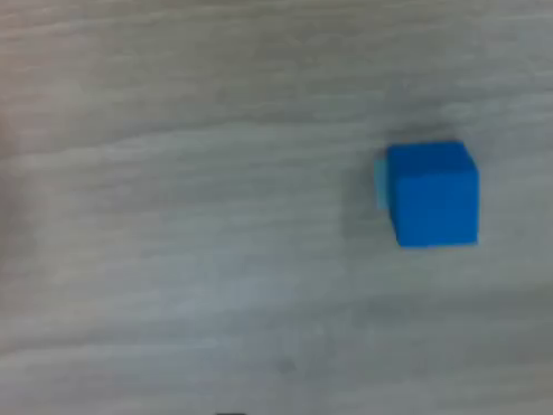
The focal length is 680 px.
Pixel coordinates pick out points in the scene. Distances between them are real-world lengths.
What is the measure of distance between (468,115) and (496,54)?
0.021 metres

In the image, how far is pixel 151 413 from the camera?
0.283 meters

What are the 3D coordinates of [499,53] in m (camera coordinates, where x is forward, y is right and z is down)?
(0.215, 0.071, -0.049)

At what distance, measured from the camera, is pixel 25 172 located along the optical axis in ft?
0.778

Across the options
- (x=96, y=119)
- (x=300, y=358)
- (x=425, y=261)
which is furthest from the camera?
(x=300, y=358)

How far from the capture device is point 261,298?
10.13 inches

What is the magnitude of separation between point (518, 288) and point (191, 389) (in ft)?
0.436

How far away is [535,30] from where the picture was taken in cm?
21.1

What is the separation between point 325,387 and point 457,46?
143mm

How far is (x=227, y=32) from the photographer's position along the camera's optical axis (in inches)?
8.44

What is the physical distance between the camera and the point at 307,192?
0.238 meters

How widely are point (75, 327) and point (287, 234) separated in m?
0.090

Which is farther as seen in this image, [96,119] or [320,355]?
[320,355]

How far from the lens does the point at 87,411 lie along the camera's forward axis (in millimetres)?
283

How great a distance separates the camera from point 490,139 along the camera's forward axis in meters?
0.227

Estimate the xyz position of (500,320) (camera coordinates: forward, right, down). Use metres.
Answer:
(0.259, 0.085, 0.043)

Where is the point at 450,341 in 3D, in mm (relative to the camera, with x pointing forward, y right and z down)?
(264, 67, 52)

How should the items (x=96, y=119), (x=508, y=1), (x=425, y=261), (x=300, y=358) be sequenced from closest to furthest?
(x=508, y=1) < (x=96, y=119) < (x=425, y=261) < (x=300, y=358)

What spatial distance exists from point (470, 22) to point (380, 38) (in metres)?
0.028

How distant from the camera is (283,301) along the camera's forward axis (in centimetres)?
25.8

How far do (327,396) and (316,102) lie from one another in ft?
0.406

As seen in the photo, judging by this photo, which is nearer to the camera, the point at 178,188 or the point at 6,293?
the point at 178,188

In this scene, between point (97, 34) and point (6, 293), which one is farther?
point (6, 293)
